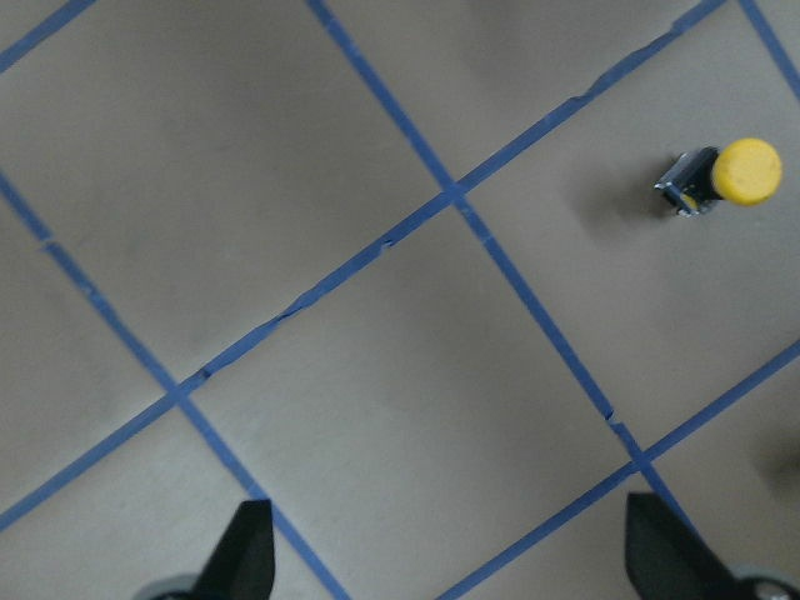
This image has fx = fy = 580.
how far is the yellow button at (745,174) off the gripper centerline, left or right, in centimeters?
18.6 cm to the right
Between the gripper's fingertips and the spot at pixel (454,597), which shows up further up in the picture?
the gripper's fingertips
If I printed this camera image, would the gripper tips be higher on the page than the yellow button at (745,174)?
no
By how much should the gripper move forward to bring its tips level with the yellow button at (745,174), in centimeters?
19.0 cm
